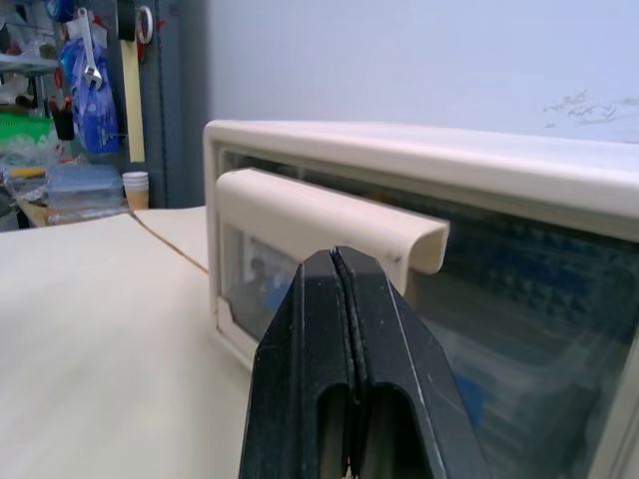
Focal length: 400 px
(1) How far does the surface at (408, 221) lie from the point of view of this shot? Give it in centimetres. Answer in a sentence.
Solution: In this image, the depth of the surface at (408, 221) is roughly 13.9 cm.
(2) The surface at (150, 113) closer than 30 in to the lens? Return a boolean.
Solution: false
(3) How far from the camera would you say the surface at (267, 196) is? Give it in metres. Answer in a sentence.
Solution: The distance from the camera to the surface at (267, 196) is 0.185 m.
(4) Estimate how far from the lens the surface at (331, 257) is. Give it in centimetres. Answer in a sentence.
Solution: In camera coordinates, the surface at (331, 257) has a depth of 9.0 cm.
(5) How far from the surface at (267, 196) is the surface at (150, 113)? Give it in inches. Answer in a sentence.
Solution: From the surface at (150, 113) to the surface at (267, 196) it is 37.0 in.
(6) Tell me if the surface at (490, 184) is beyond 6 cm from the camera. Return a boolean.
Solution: true
